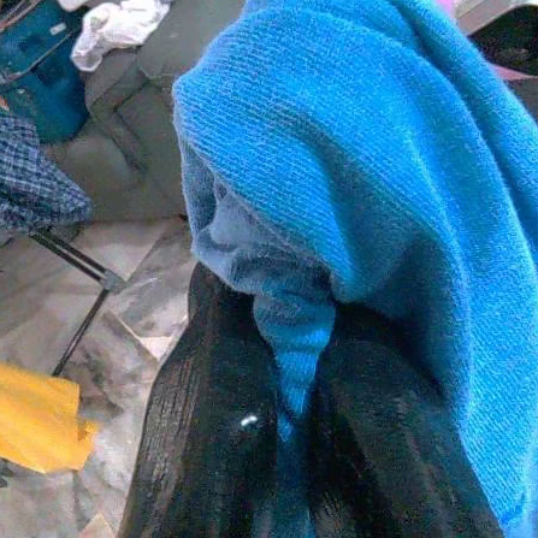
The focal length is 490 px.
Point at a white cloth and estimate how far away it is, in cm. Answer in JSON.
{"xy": [124, 25], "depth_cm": 100.9}
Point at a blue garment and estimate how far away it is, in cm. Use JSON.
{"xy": [365, 167], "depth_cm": 6.2}
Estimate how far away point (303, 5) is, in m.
0.071
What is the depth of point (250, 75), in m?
0.064
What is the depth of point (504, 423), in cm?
7.4
